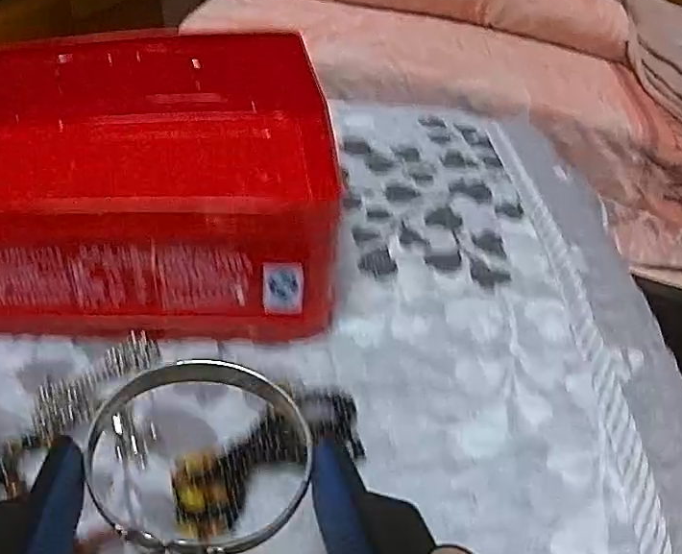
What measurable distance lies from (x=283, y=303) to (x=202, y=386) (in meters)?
0.046

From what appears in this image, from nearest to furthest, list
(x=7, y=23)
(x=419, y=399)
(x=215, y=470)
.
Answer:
(x=215, y=470)
(x=419, y=399)
(x=7, y=23)

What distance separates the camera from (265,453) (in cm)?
19.5

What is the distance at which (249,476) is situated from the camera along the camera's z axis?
0.623 ft

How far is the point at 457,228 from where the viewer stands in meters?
0.327

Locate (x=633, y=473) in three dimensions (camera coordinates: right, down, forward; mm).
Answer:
(124, 76, 212)

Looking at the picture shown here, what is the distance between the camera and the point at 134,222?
20.1 cm

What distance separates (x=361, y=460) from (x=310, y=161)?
0.633 ft

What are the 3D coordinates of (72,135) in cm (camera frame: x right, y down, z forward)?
(-18.6, -10.3, 37.9)

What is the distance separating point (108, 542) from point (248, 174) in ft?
0.782

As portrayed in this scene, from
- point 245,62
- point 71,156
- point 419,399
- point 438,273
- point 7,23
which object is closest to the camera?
point 419,399

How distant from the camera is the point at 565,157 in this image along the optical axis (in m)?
0.728

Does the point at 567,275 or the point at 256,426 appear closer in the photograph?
the point at 256,426

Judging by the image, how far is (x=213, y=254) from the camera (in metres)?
0.214

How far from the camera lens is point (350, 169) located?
1.198 ft

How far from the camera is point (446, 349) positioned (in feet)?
0.834

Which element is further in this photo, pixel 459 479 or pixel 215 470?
pixel 459 479

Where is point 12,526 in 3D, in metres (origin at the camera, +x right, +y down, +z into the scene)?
(-0.049, 0.039, 0.074)

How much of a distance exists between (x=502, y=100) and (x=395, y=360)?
570mm

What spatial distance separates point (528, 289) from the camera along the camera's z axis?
29.3 centimetres

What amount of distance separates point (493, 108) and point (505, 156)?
354 mm

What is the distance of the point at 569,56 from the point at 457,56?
20.9 centimetres

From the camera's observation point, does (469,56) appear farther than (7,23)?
No
